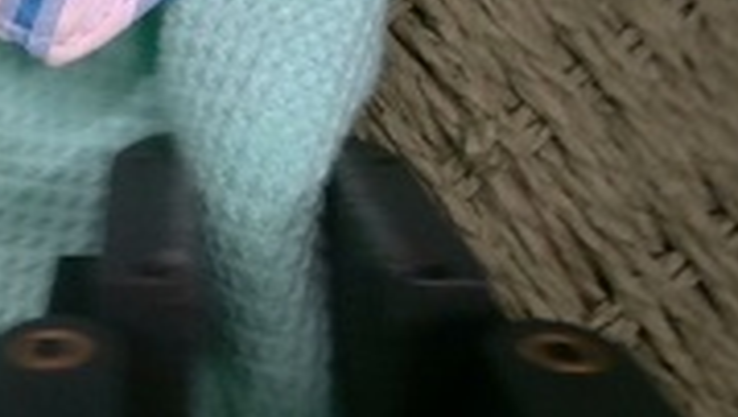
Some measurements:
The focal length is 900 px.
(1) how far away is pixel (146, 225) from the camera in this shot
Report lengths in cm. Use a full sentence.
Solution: The camera is separated from pixel (146, 225) by 8.2 cm.
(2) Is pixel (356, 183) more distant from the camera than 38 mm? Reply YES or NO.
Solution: YES.
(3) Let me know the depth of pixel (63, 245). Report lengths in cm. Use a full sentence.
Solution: The camera sees pixel (63, 245) at a depth of 9.7 cm.
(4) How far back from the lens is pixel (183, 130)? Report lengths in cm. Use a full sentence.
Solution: The camera sees pixel (183, 130) at a depth of 9.4 cm.
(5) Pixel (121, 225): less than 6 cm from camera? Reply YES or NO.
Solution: NO.
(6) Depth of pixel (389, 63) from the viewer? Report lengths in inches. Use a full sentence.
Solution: Pixel (389, 63) appears at a camera distance of 5.1 in.
